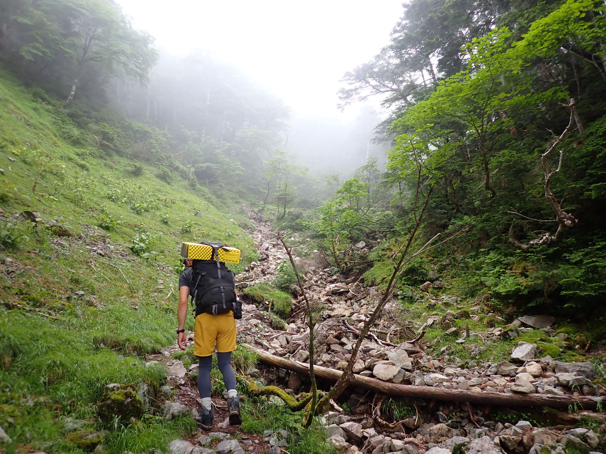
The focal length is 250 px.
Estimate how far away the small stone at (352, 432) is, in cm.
312.3
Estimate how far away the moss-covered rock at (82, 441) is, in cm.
215.4
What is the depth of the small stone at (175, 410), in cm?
294.3
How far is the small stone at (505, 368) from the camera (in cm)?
356.8
